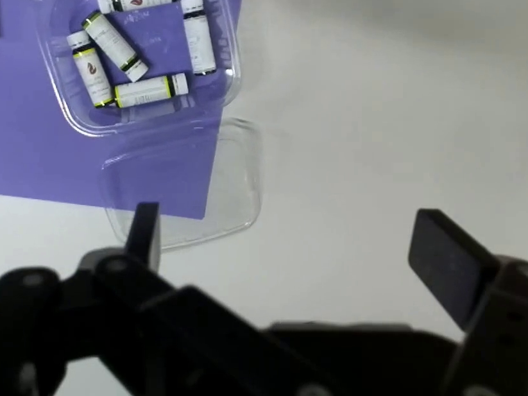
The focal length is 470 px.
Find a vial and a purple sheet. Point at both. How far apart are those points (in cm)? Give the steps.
Vial: pixel (99, 28), depth ≈ 47.6 cm
Purple sheet: pixel (2, 147), depth ≈ 52.0 cm
Difference in the image plane ≈ 16.6 cm
Depth difference = 52.0 − 47.6 = 4.4 cm
Total distance = √(difference in the image plane² + depth difference²) = √(16.6² + 4.4²) = 17.2 cm
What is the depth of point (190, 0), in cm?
48.1
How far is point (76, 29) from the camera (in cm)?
49.0
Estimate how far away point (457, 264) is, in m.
0.132
